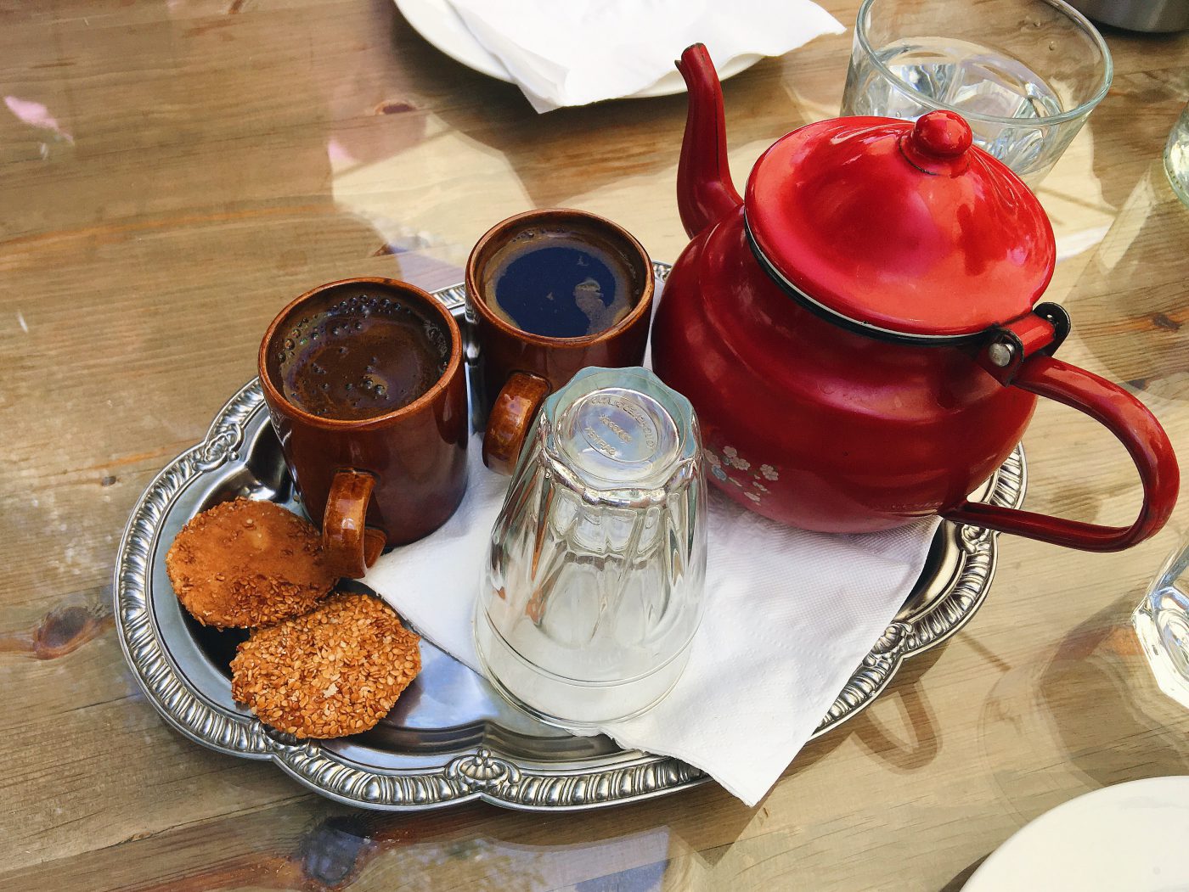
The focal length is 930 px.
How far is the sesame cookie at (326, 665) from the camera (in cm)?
39.0
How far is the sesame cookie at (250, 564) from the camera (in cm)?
41.3
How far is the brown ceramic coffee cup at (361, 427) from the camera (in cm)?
39.6
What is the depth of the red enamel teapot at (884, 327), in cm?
36.9
